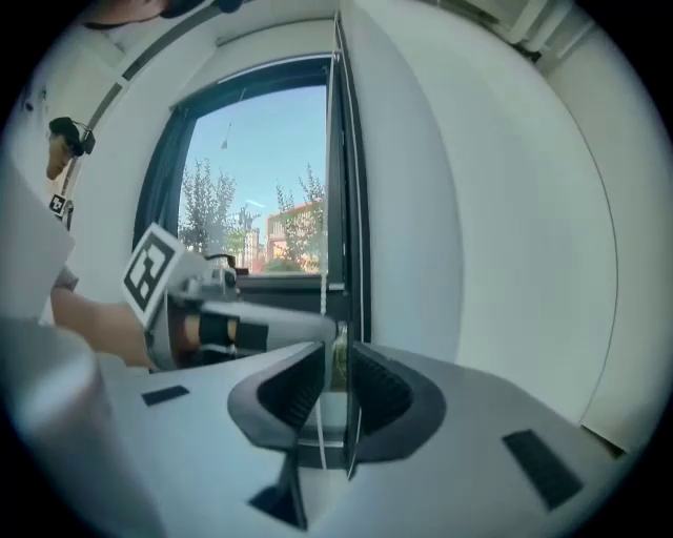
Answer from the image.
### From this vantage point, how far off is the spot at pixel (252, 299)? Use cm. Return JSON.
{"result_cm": 34.1}

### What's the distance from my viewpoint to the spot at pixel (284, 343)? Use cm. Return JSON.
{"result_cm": 10.4}

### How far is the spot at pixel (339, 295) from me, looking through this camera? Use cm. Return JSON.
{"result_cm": 33.9}

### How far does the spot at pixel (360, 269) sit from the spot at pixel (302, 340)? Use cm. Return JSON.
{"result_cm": 19.9}

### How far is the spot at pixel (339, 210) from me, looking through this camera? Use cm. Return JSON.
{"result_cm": 32.9}

